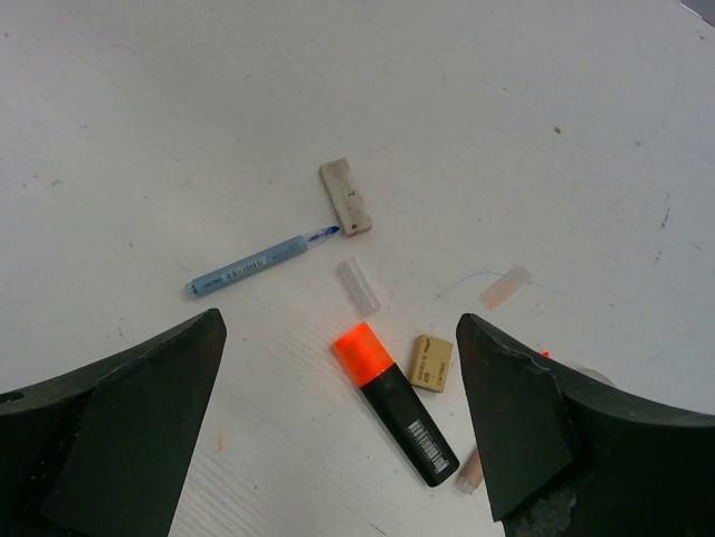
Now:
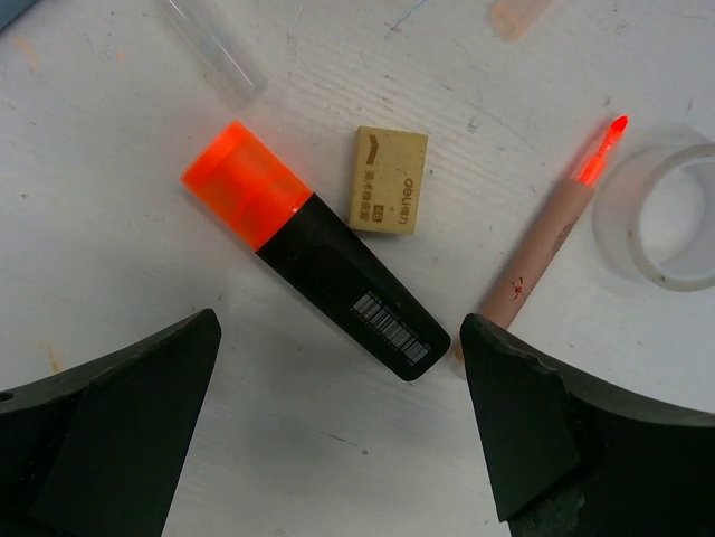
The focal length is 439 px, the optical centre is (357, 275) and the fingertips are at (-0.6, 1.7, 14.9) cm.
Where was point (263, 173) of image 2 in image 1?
[372, 349]
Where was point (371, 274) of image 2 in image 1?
[419, 410]
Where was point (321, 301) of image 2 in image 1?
[390, 421]
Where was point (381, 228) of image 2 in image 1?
[427, 385]
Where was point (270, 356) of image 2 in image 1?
[349, 459]
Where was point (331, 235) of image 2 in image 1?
[401, 385]
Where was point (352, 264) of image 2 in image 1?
[411, 402]
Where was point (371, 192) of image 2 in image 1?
[424, 366]
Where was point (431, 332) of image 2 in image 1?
[449, 454]
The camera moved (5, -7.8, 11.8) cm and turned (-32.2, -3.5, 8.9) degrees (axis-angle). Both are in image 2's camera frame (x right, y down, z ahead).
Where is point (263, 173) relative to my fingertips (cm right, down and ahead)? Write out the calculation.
Match in image 1: (372, 349)
Lens distortion: small
With the camera's turn undone = (372, 349) rotated by (32.2, 3.5, -8.9) degrees = (393, 87)
Shift in x = 393 - 263 = 130 px
Pixels from centre = 393 - 357 = 36 px
Depth = (focal length × move right - pixels from centre × move ahead) / shift = (439 × 5 - 36 × 11.8) / 130 = (2195 - 424.8) / 130 = 1770.2 / 130 = 13.6 cm
Right of the camera = (x - centre x) × depth / focal length = (263 - 357) × 13.6 / 439 = -2.9 cm
Down from the camera = (y - centre y) × depth / focal length = (173 - 275) × 13.6 / 439 = -3.2 cm
From the fingertips = (right, down, depth) - fingertips = (-2.9, -3.2, 13.6) - (-0.6, 1.7, 14.9) = (-2.3, -4.9, -1.3) cm
Would the fingertips close on that exact spot? no
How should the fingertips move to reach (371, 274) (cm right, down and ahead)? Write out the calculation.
Match in image 1: (419, 410)
Lens distortion: small
With the camera's turn undone = (419, 410) rotated by (32.2, 3.5, -8.9) degrees = (448, 144)
Shift in y = 144 - 274 = -130 px
Pixels from centre = 144 - 275 = -131 px
Depth = (focal length × move down - pixels from centre × move ahead) / shift = (439 × (-7.8) - (-131) × 11.8) / (-130) = (-3424.2 - (-1545.8)) / (-130) = -1878.4 / (-130) = 14.4 cm
Right of the camera = (x - centre x) × depth / focal length = (371 - 357) × 14.4 / 439 = 0.5 cm
Down from the camera = (y - centre y) × depth / focal length = (274 - 275) × 14.4 / 439 = 0.0 cm
From the fingertips = (right, down, depth) - fingertips = (0.5, 0.0, 14.4) - (-0.6, 1.7, 14.9) = (1.1, -1.7, -0.5) cm
Would the fingertips close on that exact spot? maybe
